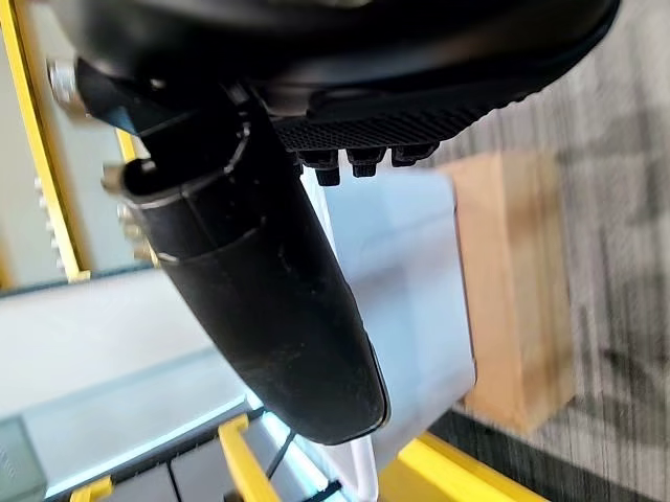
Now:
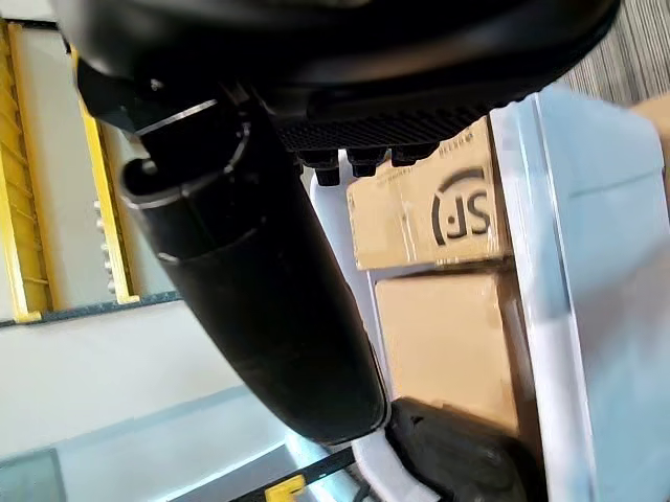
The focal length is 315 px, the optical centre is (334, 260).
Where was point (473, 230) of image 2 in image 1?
hidden
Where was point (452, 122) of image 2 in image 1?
on the gripper
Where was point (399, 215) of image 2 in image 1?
hidden
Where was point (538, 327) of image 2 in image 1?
hidden
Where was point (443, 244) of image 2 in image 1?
hidden
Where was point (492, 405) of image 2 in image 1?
hidden
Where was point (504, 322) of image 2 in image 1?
hidden
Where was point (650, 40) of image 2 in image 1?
hidden
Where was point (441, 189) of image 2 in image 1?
hidden
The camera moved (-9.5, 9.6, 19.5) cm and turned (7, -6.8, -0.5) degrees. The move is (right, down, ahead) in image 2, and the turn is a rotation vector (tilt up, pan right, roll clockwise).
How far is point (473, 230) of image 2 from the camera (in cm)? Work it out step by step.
Match in image 1: hidden, so can't triangulate
Estimated depth ≈ 35.1 cm
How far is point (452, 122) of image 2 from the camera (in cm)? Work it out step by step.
Match in image 1: it moves with the camera, so can't triangulate
Estimated depth ≈ 6.8 cm
